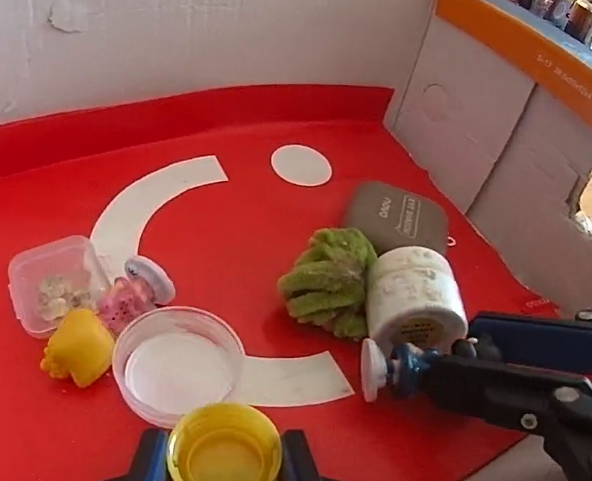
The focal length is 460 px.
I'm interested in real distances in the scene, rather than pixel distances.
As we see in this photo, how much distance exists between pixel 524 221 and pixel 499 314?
8.8 centimetres

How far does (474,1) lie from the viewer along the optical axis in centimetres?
21.4

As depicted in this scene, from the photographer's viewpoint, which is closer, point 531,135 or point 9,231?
point 9,231

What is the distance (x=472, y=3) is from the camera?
21.6cm

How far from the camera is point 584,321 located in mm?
140

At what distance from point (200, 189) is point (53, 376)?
0.114 metres

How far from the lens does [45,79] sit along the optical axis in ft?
0.572

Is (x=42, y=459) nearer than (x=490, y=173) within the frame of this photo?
Yes

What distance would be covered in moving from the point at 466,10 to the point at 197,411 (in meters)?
0.241

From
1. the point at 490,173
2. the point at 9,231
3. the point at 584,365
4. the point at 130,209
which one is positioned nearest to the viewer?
the point at 584,365

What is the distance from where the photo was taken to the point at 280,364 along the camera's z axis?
153 mm

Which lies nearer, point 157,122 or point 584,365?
point 584,365

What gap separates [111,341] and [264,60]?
0.539 ft

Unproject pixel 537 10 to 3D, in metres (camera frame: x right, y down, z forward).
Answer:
(0.816, -0.794, 1.231)

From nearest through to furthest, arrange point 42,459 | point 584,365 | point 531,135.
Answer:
point 42,459
point 584,365
point 531,135

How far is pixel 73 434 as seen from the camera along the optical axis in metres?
0.115

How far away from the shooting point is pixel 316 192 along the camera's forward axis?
0.756 feet

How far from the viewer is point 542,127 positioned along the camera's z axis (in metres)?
0.203

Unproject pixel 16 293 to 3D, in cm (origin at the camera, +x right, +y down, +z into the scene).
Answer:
(-9.5, 1.5, 13.5)

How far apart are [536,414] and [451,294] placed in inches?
2.06

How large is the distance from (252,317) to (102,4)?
149mm

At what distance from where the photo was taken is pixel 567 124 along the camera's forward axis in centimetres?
18.9

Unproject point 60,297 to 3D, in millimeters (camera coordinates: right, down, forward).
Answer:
(-77, 17, 134)
